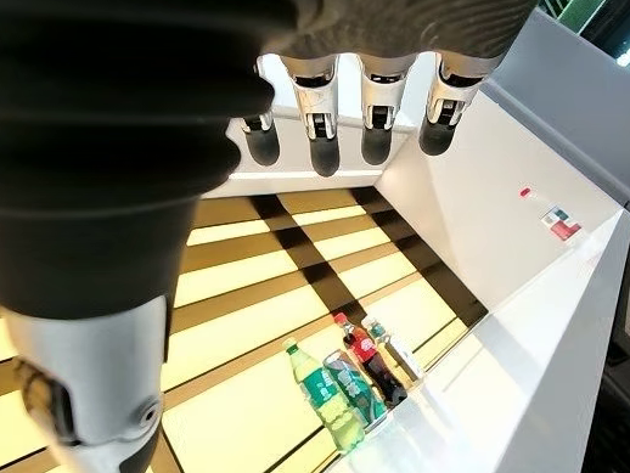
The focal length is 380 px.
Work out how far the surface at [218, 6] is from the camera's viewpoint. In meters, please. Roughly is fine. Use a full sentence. The camera is separated from the surface at [218, 6] by 0.06m.
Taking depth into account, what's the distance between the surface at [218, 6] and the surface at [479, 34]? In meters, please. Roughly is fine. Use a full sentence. Between the surface at [218, 6] and the surface at [479, 34], the distance is 0.06m.
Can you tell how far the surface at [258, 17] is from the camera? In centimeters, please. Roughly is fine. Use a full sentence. The distance between the lens and the surface at [258, 17] is 6cm.
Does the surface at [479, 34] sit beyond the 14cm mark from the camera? no
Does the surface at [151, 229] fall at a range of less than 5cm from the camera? no
